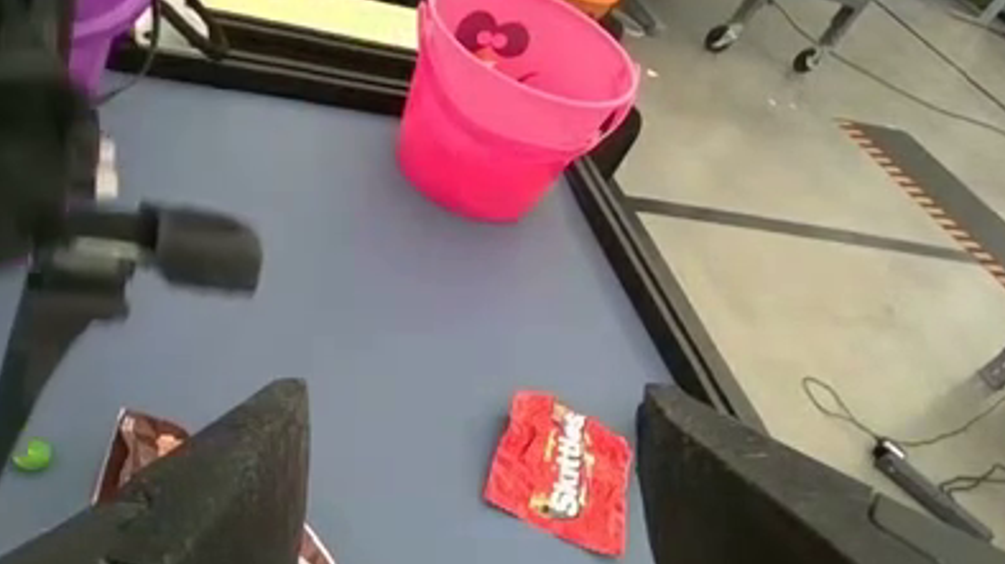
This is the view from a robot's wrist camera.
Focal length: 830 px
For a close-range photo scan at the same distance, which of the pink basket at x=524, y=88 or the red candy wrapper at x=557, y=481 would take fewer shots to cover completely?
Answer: The red candy wrapper.
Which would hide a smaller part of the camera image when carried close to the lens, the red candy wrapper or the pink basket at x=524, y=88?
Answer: The red candy wrapper.
